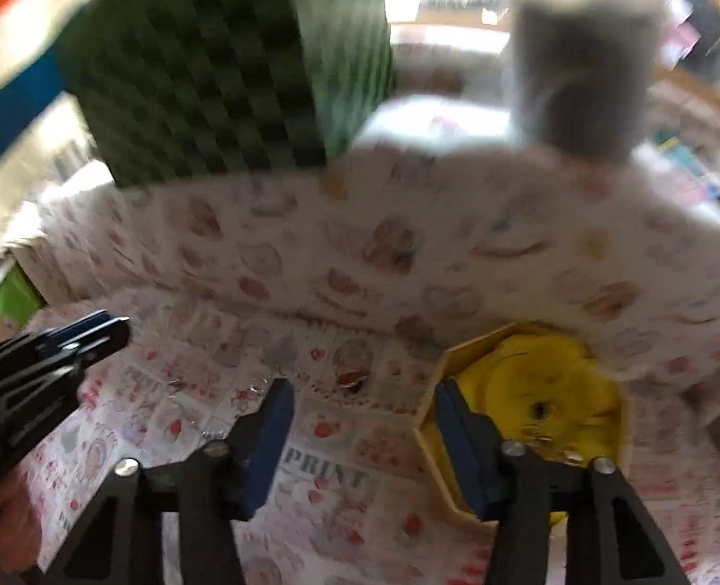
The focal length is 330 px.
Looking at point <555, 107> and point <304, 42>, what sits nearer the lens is point <304, 42>.
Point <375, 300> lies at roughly 205 mm from the camera.
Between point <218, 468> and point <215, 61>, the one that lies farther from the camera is point <215, 61>.
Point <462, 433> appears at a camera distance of 85 mm.
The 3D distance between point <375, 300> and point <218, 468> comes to 151 mm.
